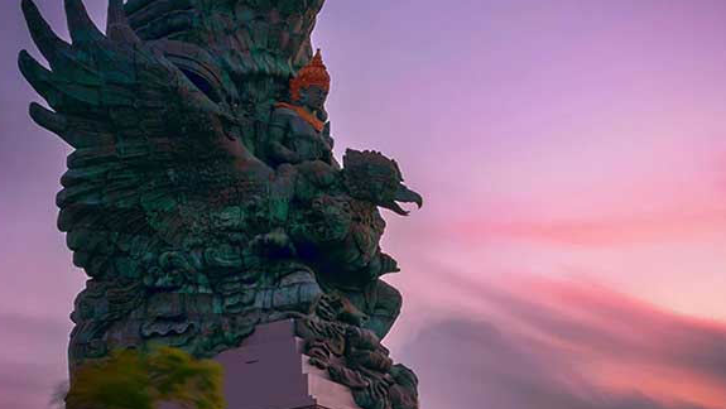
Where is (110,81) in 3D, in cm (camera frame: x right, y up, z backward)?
(-1467, 716, -7685)

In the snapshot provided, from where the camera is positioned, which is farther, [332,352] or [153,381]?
[332,352]

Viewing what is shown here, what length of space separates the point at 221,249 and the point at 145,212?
5295 mm

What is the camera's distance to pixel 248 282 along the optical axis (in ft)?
263

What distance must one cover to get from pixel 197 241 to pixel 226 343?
6.38 m

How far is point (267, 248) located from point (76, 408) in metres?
33.4

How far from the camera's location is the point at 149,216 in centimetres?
8029

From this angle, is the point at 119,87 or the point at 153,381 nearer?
the point at 153,381

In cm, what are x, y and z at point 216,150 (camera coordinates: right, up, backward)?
(-878, 322, -7912)

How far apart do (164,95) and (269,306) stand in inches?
553

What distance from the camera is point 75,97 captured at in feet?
254

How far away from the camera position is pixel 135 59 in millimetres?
76525

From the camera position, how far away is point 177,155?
78592 millimetres

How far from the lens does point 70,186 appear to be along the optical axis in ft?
262

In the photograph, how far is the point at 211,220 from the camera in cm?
7926

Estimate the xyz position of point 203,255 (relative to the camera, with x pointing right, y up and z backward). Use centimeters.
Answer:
(-954, -307, -7931)

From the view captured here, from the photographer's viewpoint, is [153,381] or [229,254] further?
[229,254]

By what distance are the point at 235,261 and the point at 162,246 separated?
4.70 metres

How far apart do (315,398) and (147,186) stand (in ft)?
54.2

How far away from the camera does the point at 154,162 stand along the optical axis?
78526mm

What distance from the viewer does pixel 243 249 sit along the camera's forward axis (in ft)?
261
